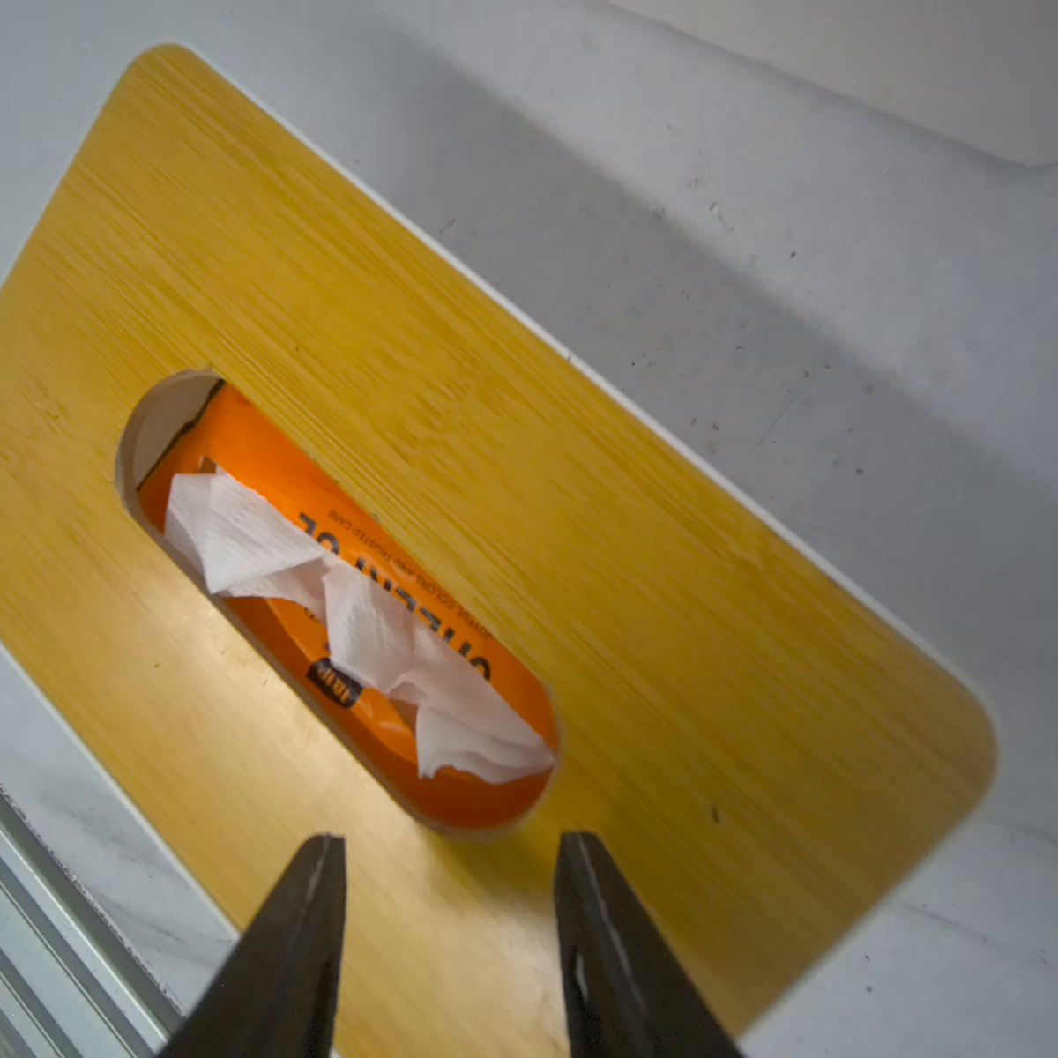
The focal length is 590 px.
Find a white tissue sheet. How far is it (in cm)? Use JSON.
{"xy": [240, 541], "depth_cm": 12.6}
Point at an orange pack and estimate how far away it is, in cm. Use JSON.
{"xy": [234, 443], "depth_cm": 13.4}
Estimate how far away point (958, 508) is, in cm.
17.3
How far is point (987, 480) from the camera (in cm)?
17.2
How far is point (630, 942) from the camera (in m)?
0.070
